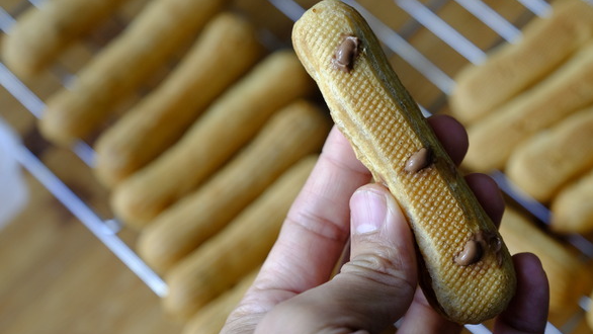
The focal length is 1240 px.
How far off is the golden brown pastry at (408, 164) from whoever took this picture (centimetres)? The camera sees the golden brown pastry at (408, 164) at a depth of 39.0 cm.
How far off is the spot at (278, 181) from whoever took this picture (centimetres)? The camera sees the spot at (278, 181) at a depth of 53.4 cm.
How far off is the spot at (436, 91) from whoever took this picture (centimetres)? The camera sees the spot at (436, 91) at a depth of 56.0 cm.
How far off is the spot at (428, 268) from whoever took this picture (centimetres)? The camera sees the spot at (428, 268) at a depth of 39.6 cm.
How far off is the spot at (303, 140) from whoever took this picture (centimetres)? The camera sees the spot at (303, 140) at a depth of 53.5 cm.
